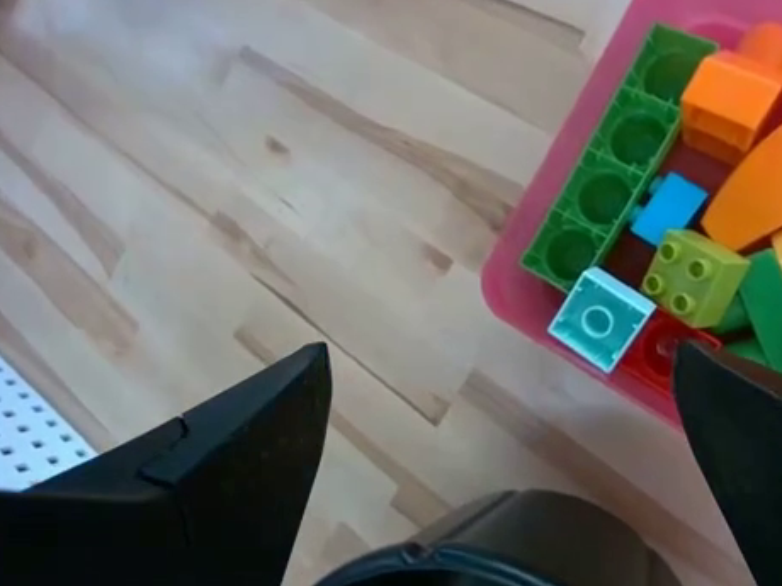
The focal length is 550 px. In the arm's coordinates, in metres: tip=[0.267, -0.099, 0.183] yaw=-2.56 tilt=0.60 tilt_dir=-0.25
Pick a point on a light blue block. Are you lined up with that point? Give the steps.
Light blue block: at (604, 313)
Where the gripper would land if lowered straight down: (619, 345)
Offset right in the image ≈ -0.006 m
Offset up in the image ≈ 0.013 m
Image right, in the arm's axes = (cos(yaw), sin(yaw)) = (cos(-2.56), sin(-2.56)) = (-0.836, -0.549)
Image up, in the arm's axes = (-sin(yaw), cos(yaw)) = (0.549, -0.836)
Move = offset right * image right + offset up * image up = -0.006 * (-0.836, -0.549) + 0.013 * (0.549, -0.836) = (0.012, -0.008) m
Target = tip + move = (0.267, -0.099) + (0.012, -0.008) = (0.279, -0.107) m
Distance to move = sqrt(0.012^2 + (-0.008)^2) = 0.014 m
Lined up (within 0.02 m)? 0.014 < 0.02, so yes
